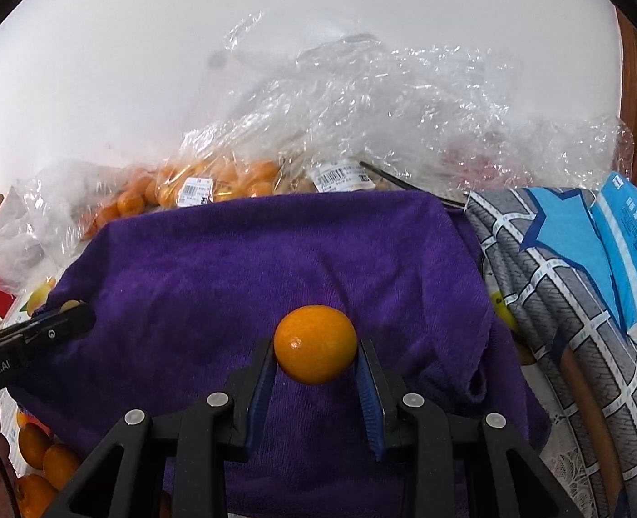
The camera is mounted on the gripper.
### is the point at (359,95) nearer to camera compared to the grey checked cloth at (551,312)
No.

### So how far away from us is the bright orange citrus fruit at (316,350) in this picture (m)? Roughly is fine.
It's about 0.10m away.

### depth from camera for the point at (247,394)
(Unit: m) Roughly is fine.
About 0.08m from the camera.

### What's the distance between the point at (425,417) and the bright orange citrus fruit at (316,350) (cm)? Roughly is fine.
Just about 5cm.

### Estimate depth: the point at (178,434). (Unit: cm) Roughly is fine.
About 6cm from the camera.

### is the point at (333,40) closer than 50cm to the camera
Yes.

